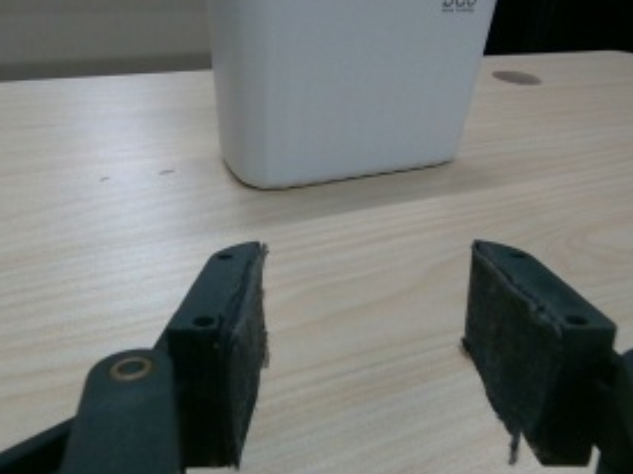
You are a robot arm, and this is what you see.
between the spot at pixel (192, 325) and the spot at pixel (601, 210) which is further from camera the spot at pixel (601, 210)
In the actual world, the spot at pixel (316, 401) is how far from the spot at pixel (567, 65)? 55.2 cm
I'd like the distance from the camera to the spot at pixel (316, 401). 15.7 cm
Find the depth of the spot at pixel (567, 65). 56.1 cm
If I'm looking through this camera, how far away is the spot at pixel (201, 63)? 156.8 cm
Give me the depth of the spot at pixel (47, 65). 142.4 cm
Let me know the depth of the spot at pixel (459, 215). 26.0 cm
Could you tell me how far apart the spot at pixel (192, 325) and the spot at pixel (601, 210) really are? 27.0 cm
